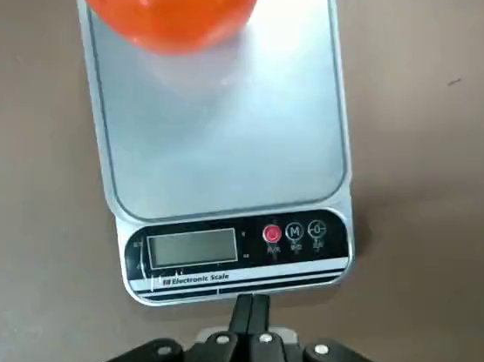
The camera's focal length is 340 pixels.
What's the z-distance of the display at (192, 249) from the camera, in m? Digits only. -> 0.213
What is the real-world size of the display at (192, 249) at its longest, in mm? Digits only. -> 54
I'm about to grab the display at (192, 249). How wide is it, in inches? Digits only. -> 0.8
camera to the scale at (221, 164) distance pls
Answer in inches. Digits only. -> 7.7
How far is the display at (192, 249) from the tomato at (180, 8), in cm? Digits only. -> 13.4
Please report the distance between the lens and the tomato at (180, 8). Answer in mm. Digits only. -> 135
